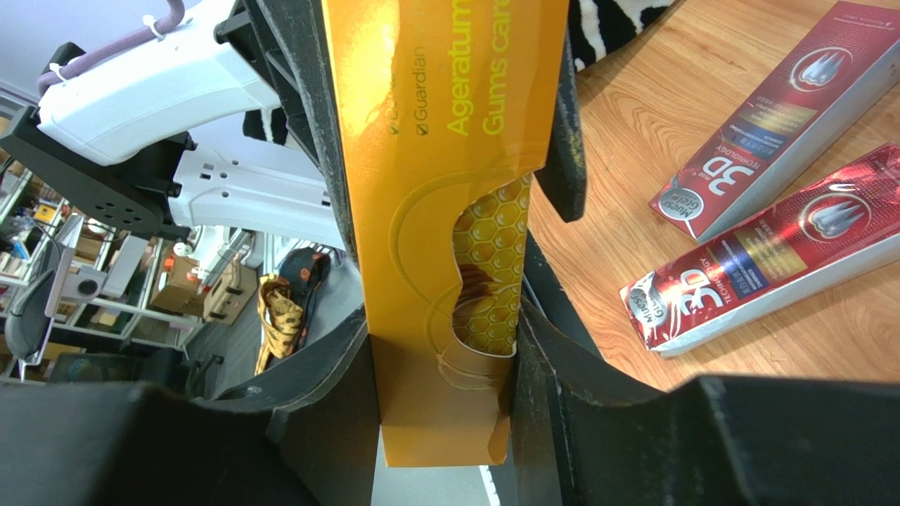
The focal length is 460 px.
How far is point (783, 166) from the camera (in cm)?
32.4
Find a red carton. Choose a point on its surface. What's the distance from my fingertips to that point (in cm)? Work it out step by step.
Where the fingertips would meet: at (442, 303), depth ≈ 14.9 cm
Red carton: at (835, 74), depth ≈ 31.5 cm
Forward = object depth - fingertip depth = 31.5 - 14.9 = 16.6 cm
Right of the fingertips ≈ 27.5 cm
Down from the fingertips ≈ -14.1 cm
Straight-line distance = √(forward² + right² + down²) = √(16.6² + 27.5² + (-14.1)²) = 35.1 cm
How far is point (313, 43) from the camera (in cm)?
9.5
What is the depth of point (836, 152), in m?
0.330
